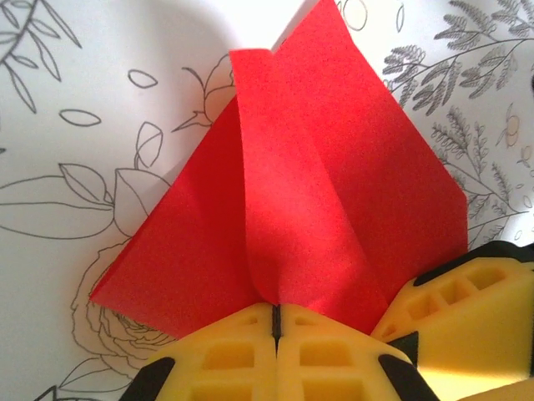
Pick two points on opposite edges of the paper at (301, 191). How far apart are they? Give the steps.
Real span ≈ 10.4 cm
Endpoints: (123, 313), (408, 119)
Apparent span = √((408 - 123)² + (313 - 119)²) = 345 px
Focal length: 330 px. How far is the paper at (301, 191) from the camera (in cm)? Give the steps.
Depth = focal length × real span / apparent span = 330 × 10.4 / 345 = 9.9 cm
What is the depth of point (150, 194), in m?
0.08
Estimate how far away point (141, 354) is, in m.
0.08
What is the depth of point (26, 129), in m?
0.07
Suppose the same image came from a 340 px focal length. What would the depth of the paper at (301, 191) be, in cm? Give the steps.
Depth = focal length × real span / apparent span = 340 × 10.4 / 345 = 10.2 cm
